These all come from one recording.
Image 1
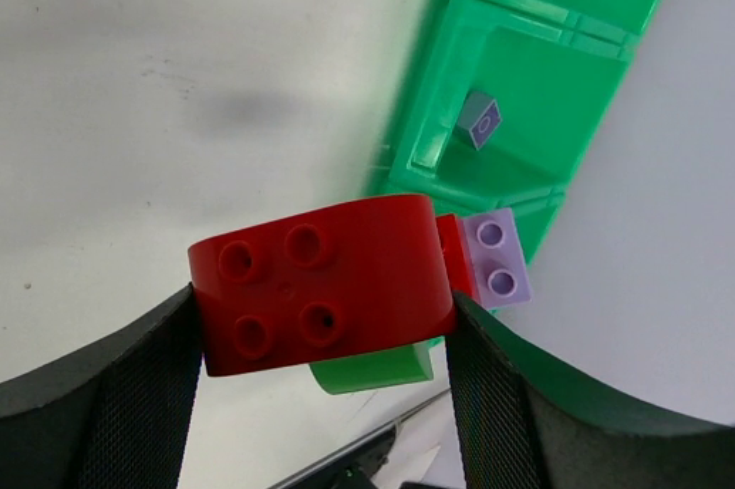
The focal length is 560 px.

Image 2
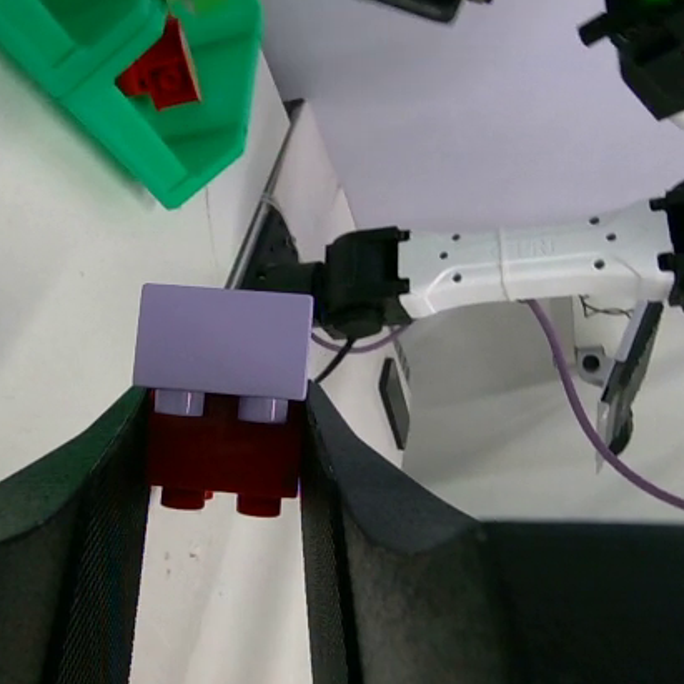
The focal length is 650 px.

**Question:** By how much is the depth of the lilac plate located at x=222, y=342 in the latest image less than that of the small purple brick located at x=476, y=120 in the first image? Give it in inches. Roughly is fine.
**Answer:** 12

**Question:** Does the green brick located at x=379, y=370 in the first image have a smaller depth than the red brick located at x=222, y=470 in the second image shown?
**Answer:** No

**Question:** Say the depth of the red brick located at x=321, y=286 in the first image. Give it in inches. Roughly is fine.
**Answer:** 5

